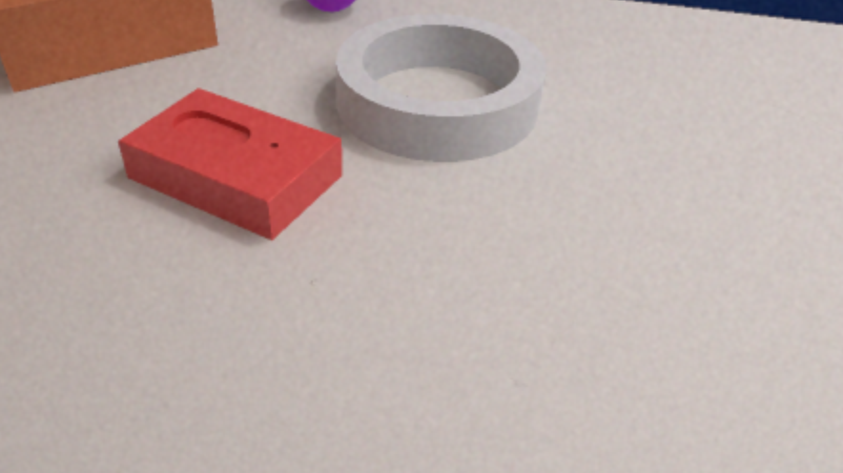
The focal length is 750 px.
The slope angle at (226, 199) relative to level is 90°.
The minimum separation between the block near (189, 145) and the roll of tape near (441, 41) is 1.0 inches.
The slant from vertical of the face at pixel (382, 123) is 0°.
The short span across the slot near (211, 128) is 0.7 inches.
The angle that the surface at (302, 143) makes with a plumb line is 90°.
